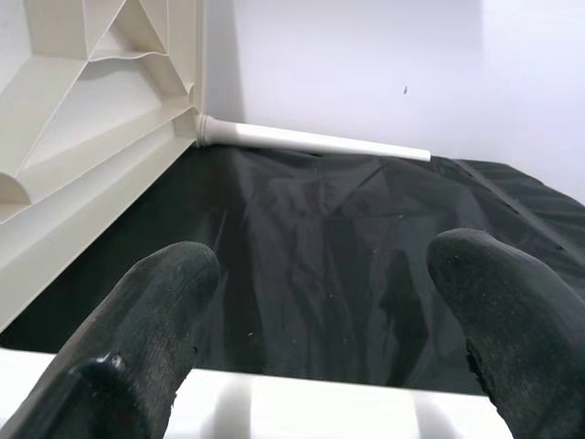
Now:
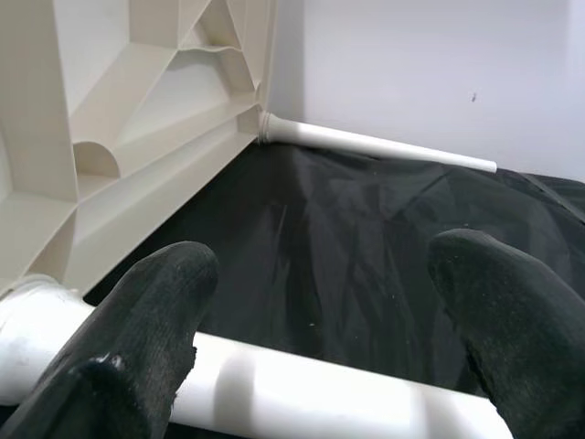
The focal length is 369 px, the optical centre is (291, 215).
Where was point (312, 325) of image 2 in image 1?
[251, 334]
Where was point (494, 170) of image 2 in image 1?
[428, 159]
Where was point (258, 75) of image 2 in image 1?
[189, 78]
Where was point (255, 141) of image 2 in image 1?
[194, 144]
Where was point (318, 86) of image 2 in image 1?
[254, 85]
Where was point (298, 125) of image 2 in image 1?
[236, 127]
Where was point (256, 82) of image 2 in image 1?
[188, 86]
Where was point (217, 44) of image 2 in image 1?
[139, 49]
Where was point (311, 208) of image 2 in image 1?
[251, 211]
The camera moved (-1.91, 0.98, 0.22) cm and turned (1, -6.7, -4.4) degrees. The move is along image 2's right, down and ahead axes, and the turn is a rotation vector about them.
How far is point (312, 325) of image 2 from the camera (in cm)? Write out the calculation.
In image 1: (251, 334)
Lens distortion: small
Corrected for the turn = (251, 334) rotated by (-1, 6.7, 4.4) degrees = (285, 338)
Shift in x = 285 - 312 = -27 px
Pixels from centre = 285 - 291 = -6 px
Depth = (focal length * move right - pixels from centre * move ahead) / shift = (369 * (-1.91) - (-6) * 0.22) / (-27) = (-704.79 - (-1.32)) / (-27) = -703.47 / (-27) = 26.1 cm
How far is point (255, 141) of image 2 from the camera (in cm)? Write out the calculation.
In image 1: (194, 144)
Lens distortion: small
Corrected for the turn = (194, 144) rotated by (-1, 6.7, 4.4) degrees = (244, 147)
Shift in x = 244 - 255 = -11 px
Pixels from centre = 244 - 291 = -47 px
Depth = (focal length * move right - pixels from centre * move ahead) / shift = (369 * (-1.91) - (-47) * 0.22) / (-11) = (-704.79 - (-10.34)) / (-11) = -694.45 / (-11) = 63.1 cm
